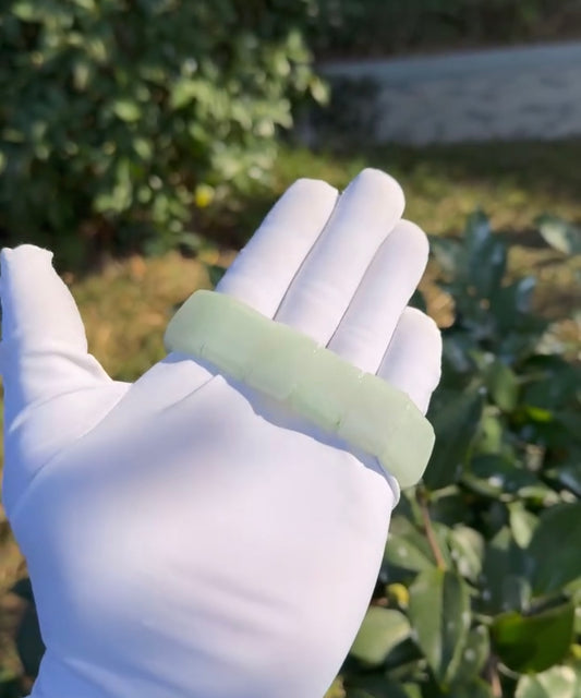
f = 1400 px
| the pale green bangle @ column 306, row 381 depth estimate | 35.4 centimetres |
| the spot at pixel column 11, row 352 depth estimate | 36.7 centimetres |
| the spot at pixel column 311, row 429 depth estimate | 35.5 centimetres |
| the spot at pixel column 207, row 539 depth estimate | 33.8 centimetres |
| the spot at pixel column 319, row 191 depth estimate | 39.2 centimetres |
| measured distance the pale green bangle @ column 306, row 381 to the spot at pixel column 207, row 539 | 4.8 centimetres |
